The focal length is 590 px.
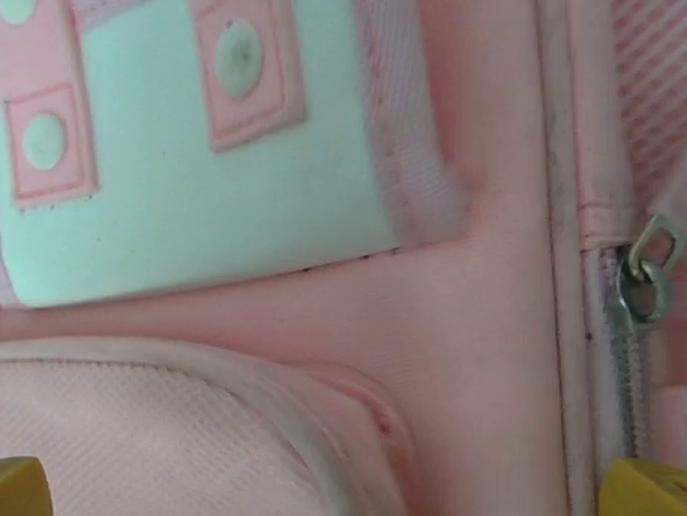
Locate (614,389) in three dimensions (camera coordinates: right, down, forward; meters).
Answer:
(0.047, 0.023, 0.104)

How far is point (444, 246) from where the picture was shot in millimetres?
118

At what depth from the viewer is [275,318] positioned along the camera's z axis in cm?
13.5

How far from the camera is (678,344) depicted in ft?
0.343

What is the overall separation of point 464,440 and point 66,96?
0.119m

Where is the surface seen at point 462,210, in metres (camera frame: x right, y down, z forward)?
(0.023, -0.009, 0.115)

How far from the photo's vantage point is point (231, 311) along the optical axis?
14.0cm

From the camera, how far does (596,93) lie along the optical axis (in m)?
0.105

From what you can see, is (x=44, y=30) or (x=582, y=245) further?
(x=44, y=30)

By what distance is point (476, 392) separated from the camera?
0.114 metres

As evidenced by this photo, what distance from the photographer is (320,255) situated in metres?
0.123

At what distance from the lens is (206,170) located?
12.4 cm

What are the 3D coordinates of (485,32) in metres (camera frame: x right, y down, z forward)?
(0.027, -0.043, 0.114)

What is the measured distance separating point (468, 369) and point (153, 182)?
0.078m

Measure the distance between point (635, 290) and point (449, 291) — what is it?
33 mm

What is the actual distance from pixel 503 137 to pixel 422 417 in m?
0.058

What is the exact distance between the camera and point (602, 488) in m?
0.095

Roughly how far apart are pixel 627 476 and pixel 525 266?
0.039m

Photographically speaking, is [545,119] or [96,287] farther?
[96,287]

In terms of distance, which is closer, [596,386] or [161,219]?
[596,386]

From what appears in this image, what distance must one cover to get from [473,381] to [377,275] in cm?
2.9
